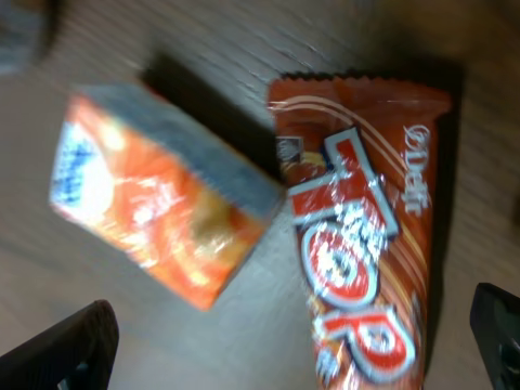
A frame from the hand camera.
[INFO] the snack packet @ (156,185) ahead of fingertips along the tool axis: 2.9 cm
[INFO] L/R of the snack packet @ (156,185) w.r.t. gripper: left
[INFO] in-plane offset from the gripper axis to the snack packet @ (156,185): left 4.0 cm, up 2.7 cm
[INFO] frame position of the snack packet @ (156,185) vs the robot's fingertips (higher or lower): higher
